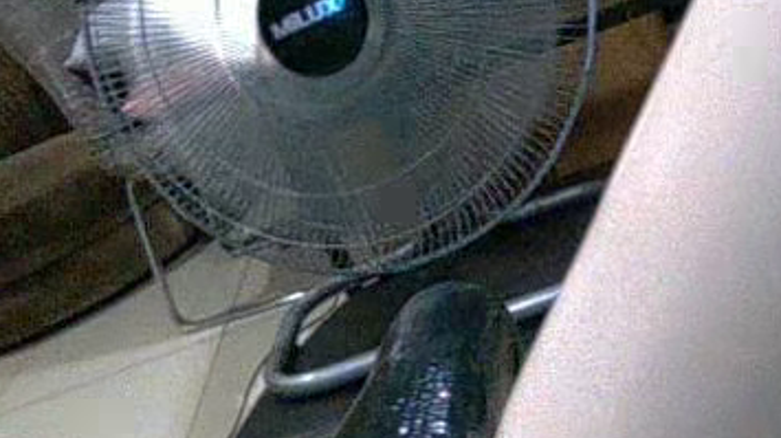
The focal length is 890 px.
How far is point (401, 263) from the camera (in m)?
0.816
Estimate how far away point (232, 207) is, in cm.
79.1
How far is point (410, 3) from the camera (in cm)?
72.7
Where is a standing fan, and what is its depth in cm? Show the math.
Pixel: (335, 27)
Endpoints: (80, 1), (592, 1)
Span in pixels = 592 - 80 = 512 px
True span: about 44.3 cm
Distance = focal length * true span / span in pixels = 890 * 44.3 / 512 = 77.0 cm
